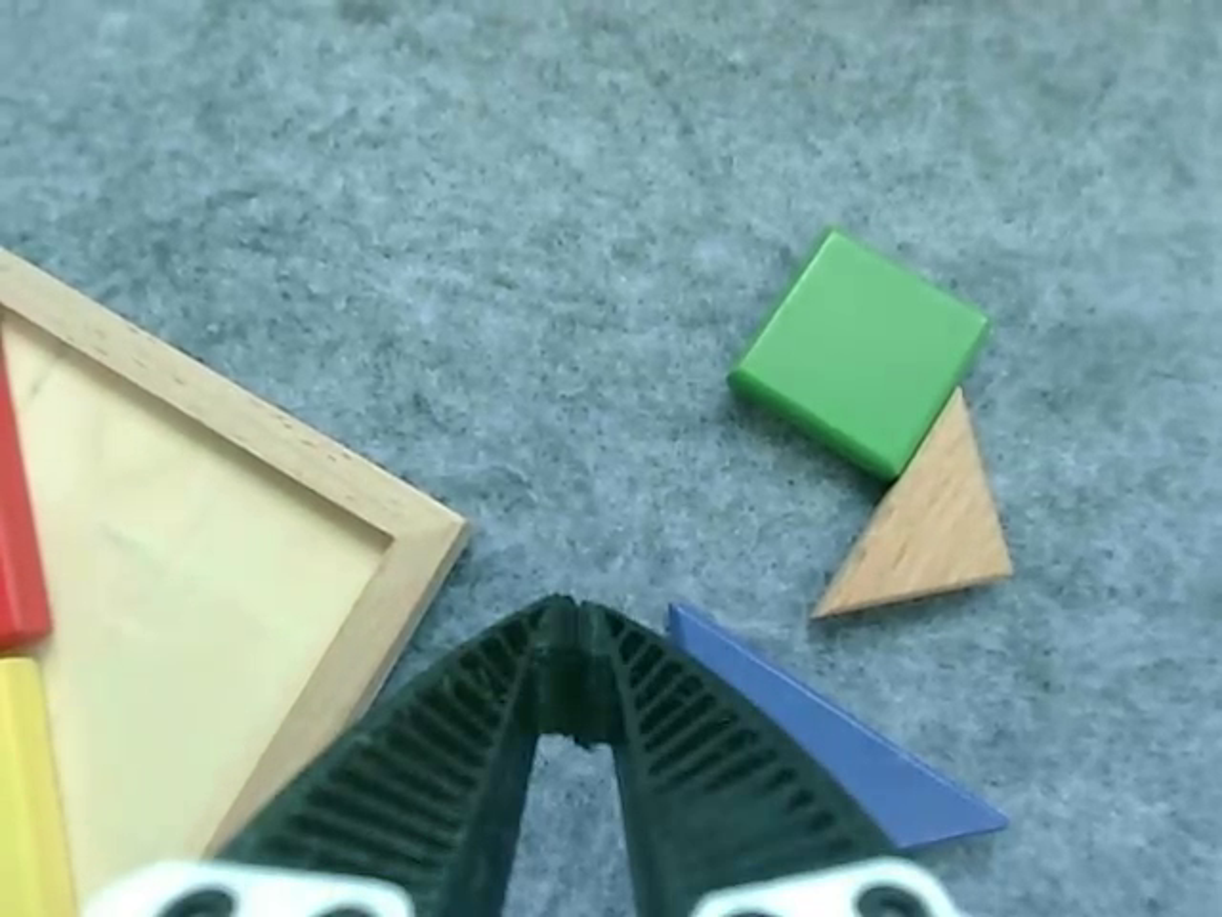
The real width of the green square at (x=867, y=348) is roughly 3.4 centimetres.
